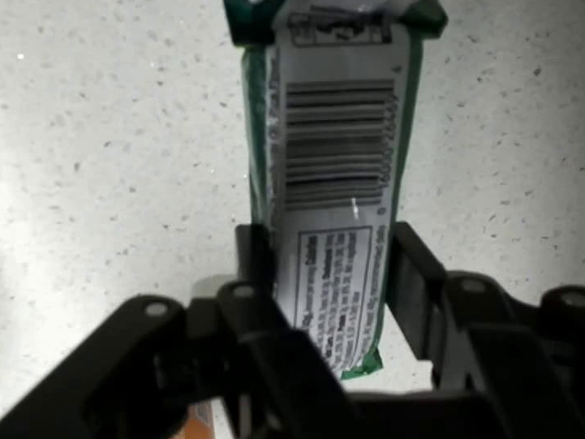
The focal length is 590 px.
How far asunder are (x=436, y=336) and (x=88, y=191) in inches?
5.77

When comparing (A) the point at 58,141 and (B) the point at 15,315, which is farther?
(B) the point at 15,315

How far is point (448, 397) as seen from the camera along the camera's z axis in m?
0.099

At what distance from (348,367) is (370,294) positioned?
0.023 meters

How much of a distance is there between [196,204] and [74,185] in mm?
49

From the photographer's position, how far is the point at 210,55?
0.209 meters

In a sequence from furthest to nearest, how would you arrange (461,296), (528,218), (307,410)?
(528,218) → (461,296) → (307,410)

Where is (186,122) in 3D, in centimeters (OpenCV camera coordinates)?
(-4.0, -3.7, 21.9)

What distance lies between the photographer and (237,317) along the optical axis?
11.5 centimetres

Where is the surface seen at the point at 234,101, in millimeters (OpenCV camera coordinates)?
(-22, -44, 219)

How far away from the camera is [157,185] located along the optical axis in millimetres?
230

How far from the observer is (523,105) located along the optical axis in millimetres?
245

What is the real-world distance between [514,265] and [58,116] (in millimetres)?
210

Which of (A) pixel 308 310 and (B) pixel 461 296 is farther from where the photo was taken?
(A) pixel 308 310

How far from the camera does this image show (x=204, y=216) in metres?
0.241

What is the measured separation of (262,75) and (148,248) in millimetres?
130

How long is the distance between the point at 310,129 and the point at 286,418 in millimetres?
74

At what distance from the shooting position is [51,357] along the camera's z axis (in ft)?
0.858

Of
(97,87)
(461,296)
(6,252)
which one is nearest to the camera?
(461,296)

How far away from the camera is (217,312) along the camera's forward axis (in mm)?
125

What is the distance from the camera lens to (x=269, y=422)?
3.46 inches

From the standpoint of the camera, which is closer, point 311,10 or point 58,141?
point 311,10

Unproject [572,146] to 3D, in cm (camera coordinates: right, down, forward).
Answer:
(11.3, -3.0, 25.9)
